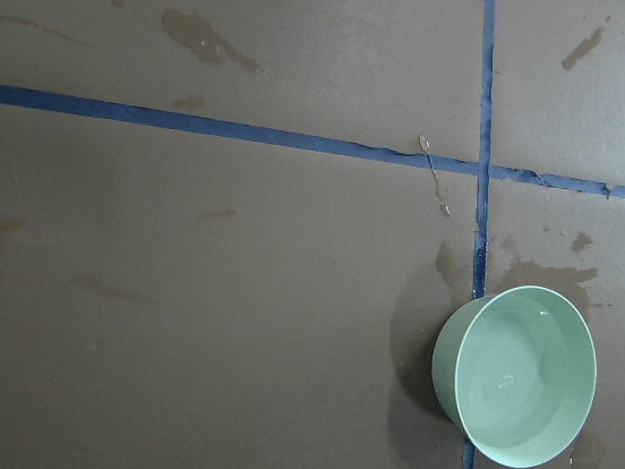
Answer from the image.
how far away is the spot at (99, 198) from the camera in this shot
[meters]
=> Approximately 0.302 m.
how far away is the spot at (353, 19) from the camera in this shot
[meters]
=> Approximately 0.361 m.
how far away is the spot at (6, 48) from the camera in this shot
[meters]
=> Approximately 0.288 m.
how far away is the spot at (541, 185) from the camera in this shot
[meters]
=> Approximately 0.412 m.
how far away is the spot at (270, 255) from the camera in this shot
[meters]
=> Approximately 0.334 m.
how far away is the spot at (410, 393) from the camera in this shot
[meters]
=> Approximately 0.365 m.
